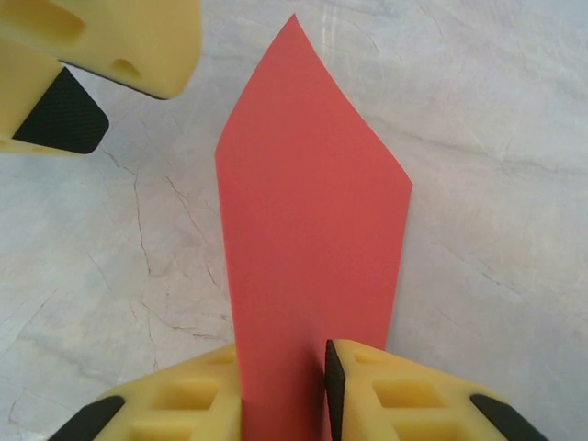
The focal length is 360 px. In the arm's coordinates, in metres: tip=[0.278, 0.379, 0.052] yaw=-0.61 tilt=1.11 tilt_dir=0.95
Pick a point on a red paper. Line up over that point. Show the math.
Red paper: pixel (335, 216)
Where the gripper would land: (295, 357)
Error right in the image ≈ 0.016 m
Error up in the image ≈ 0.059 m
Image right, in the arm's axes = (cos(yaw), sin(yaw)) = (cos(-0.61), sin(-0.61)) = (0.820, -0.573)
Image up, in the arm's axes = (-sin(yaw), cos(yaw)) = (0.573, 0.820)
Move = error right × image right + error up × image up = 0.016 × (0.820, -0.573) + 0.059 × (0.573, 0.820) = (0.047, 0.039) m
Target = tip + move = (0.278, 0.379) + (0.047, 0.039) = (0.325, 0.418) m
Length of the move = √(0.047² + 0.039²) = 0.061 m
Lined up to begin with (within 0.02 m)? 0.061 ≥ 0.02, so no
